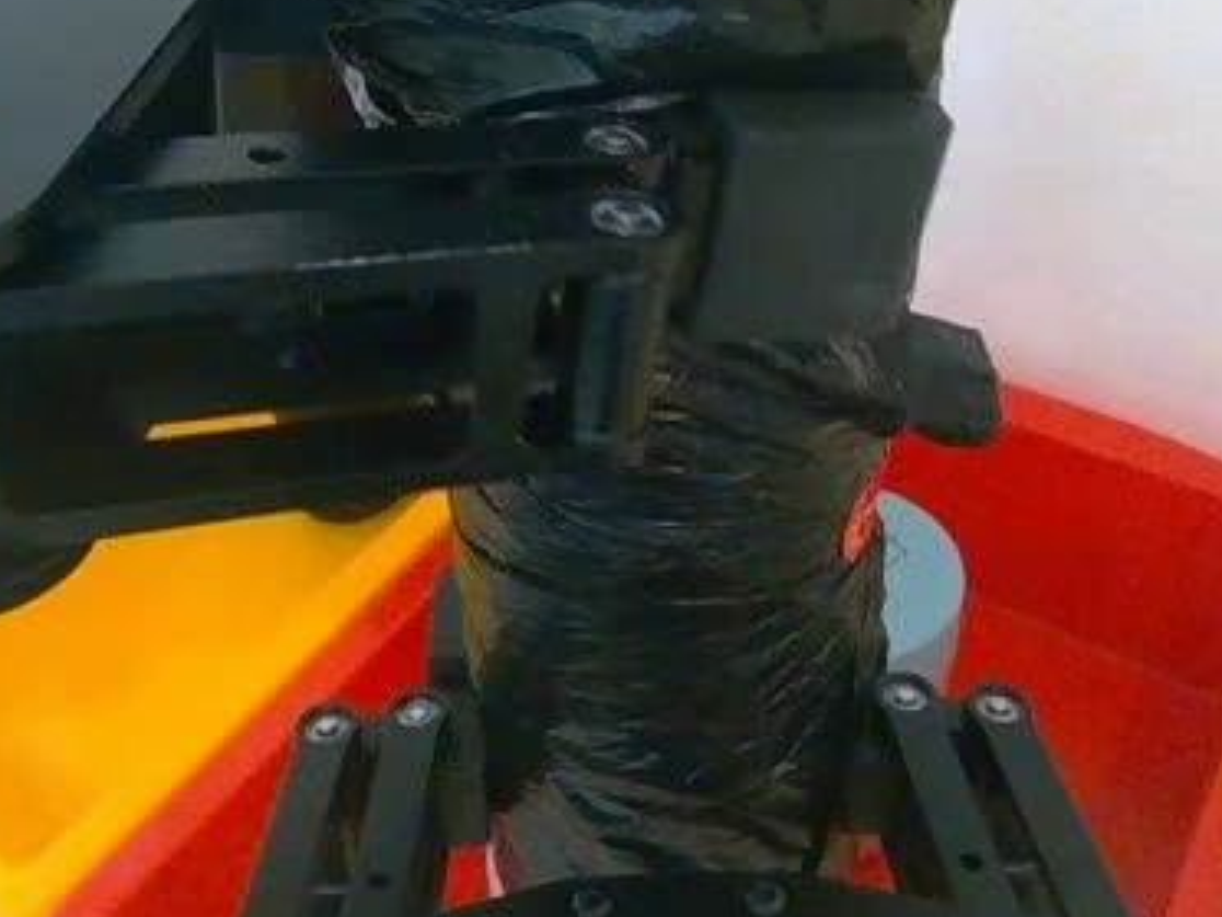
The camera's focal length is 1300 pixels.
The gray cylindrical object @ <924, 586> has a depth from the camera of 0.271 metres.
